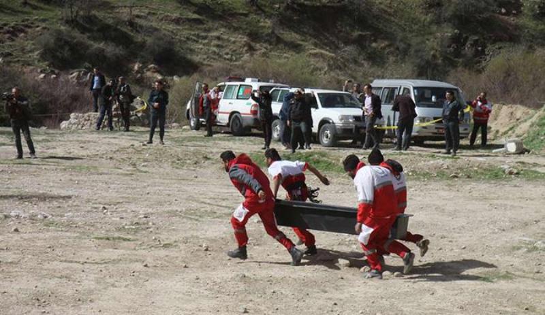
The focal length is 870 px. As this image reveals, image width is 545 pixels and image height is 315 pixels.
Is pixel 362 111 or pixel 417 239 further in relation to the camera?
pixel 362 111

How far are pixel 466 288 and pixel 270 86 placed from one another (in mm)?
19095

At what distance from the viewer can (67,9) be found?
5350 cm

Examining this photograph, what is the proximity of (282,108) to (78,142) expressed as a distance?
570 cm

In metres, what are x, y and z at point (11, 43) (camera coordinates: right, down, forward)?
(-14.49, -6.31, 48.38)

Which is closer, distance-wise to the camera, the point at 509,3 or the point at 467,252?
the point at 467,252

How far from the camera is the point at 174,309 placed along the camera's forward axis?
7.88 meters

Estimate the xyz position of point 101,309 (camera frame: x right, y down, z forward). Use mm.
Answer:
(-1533, 1365, 7801)

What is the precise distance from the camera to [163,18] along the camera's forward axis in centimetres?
5691

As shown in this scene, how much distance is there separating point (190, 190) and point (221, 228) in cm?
375

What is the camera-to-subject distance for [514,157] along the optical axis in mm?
21500

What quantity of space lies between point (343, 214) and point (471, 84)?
33605 millimetres

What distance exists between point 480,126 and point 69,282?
18826 mm

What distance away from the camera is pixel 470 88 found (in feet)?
135

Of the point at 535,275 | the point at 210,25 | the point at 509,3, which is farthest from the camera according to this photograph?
the point at 509,3

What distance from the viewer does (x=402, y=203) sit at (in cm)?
946

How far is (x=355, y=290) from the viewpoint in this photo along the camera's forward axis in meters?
8.80

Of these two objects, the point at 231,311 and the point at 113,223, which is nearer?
the point at 231,311

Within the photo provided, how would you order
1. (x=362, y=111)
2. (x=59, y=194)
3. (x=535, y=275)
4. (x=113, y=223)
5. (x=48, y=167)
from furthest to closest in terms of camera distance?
(x=362, y=111) > (x=48, y=167) > (x=59, y=194) > (x=113, y=223) > (x=535, y=275)

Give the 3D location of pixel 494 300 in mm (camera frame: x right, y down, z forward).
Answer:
(2152, 1384, 8438)

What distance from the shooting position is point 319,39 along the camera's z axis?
59.7 meters

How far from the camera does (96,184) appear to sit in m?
16.0

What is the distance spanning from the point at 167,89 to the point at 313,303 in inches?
1311
